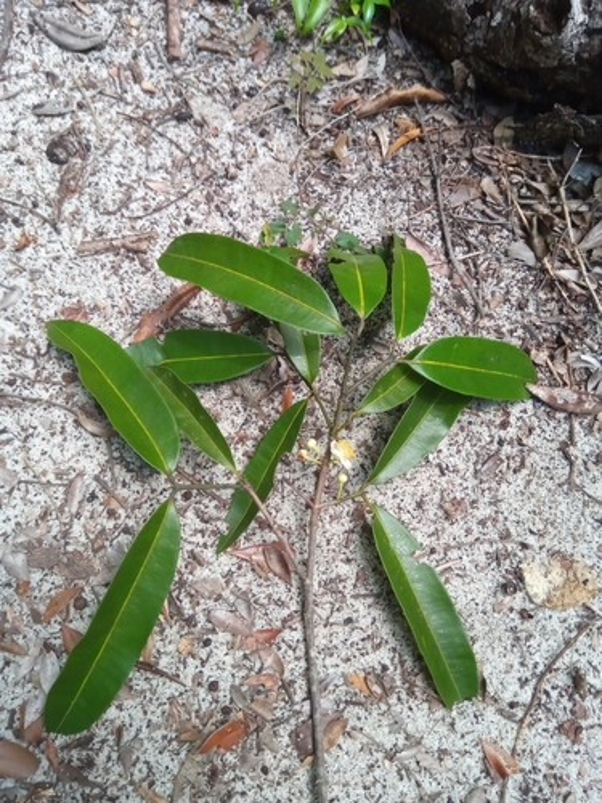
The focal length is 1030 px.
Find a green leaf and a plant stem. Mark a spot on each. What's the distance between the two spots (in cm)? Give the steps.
Green leaf: at (117, 627), depth ≈ 57.1 cm
Plant stem: at (345, 379), depth ≈ 63.2 cm
Difference in the image plane ≈ 18.9 cm
Depth difference = 63.2 - 57.1 = 6.1 cm
Straight-line distance = √(difference in the image plane² + depth difference²) = √(18.9² + 6.1²) = 19.9 cm
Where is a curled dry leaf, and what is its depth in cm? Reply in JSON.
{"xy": [398, 98], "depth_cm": 72.7}
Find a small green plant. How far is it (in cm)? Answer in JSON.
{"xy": [228, 355], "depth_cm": 63.5}
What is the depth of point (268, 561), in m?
0.644
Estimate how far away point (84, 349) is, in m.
0.606
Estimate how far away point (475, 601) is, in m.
0.654
